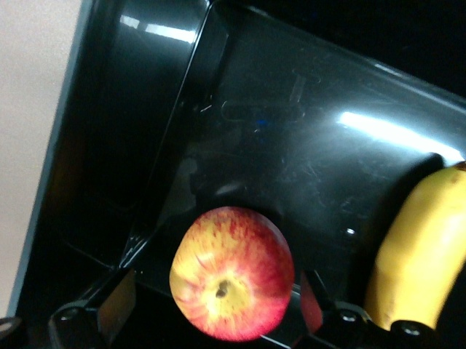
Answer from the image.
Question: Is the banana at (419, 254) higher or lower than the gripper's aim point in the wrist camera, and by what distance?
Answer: Up by 1.7cm

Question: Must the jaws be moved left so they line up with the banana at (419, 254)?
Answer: No

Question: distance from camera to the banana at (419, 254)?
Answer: 16.2cm

